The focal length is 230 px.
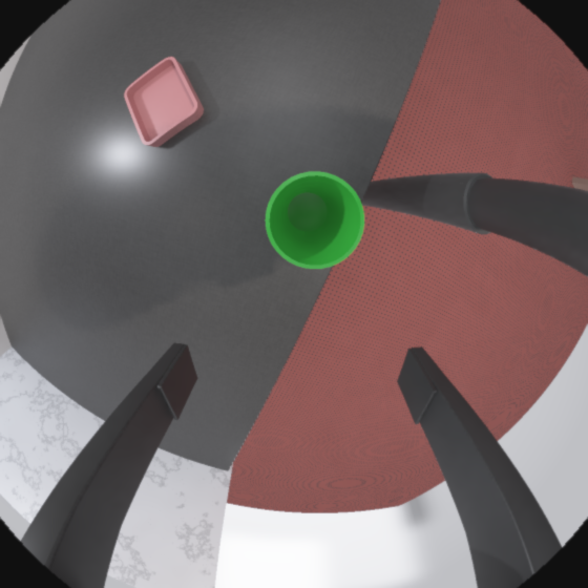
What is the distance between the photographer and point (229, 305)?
30.5cm

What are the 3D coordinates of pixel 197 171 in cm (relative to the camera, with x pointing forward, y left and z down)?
(23.2, 11.5, -14.7)

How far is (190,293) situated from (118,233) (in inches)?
5.80

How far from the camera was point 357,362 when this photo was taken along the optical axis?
3.933 feet

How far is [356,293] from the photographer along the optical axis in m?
1.03

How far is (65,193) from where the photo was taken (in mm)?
220

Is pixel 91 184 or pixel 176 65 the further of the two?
pixel 91 184

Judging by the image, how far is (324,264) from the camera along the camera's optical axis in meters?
0.17

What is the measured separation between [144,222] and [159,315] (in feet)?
0.47

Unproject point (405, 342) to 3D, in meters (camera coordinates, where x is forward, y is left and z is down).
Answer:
(1.151, -0.620, 0.271)

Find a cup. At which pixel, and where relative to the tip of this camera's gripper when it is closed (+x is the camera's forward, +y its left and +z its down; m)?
(314,219), offset (0.163, -0.022, -0.117)

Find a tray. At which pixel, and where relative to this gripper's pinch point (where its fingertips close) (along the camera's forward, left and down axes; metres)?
(163, 102), offset (0.092, 0.167, -0.275)

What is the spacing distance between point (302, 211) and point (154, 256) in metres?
0.21

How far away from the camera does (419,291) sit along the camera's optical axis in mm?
1023

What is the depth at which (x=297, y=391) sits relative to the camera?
128.6 centimetres

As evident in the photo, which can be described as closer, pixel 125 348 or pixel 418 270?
pixel 125 348

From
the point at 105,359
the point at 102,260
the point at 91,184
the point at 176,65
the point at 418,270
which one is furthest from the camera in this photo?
the point at 418,270

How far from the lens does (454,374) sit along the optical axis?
129.1cm

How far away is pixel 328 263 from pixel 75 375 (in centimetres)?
70.9
